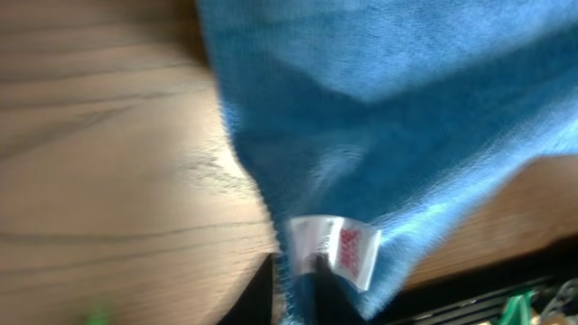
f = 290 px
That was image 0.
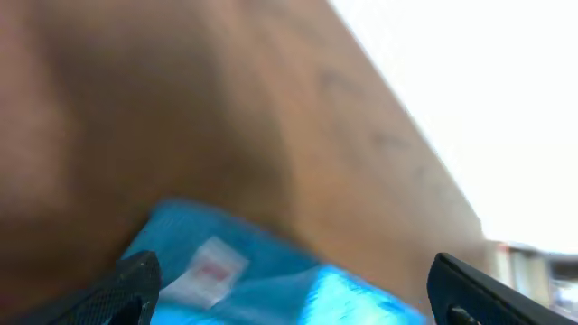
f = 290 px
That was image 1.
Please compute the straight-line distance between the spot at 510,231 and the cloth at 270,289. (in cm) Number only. 95.7
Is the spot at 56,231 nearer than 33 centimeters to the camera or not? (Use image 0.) yep
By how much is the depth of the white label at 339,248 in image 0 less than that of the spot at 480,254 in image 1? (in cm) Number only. 61.6
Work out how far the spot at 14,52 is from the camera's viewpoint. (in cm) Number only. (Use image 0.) 9.8
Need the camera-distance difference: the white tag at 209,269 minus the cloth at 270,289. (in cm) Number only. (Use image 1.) -2.8
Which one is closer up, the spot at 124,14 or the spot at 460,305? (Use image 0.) spot at 124,14
